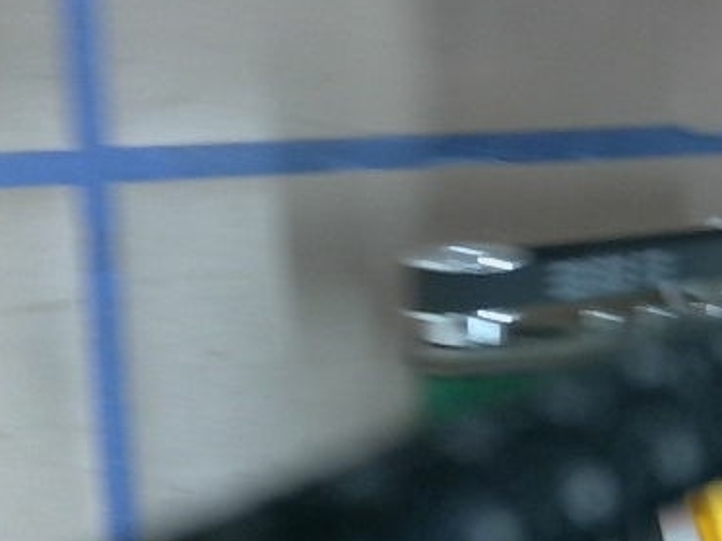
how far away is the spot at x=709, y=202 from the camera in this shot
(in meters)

0.271 meters.

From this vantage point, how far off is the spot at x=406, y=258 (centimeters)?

27.0 centimeters.

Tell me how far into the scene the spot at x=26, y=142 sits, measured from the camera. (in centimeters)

26.0 centimeters.

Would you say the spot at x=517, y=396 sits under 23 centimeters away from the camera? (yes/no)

Yes.

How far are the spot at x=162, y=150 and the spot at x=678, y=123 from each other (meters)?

0.152 meters.

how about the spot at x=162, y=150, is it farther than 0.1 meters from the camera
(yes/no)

Yes.

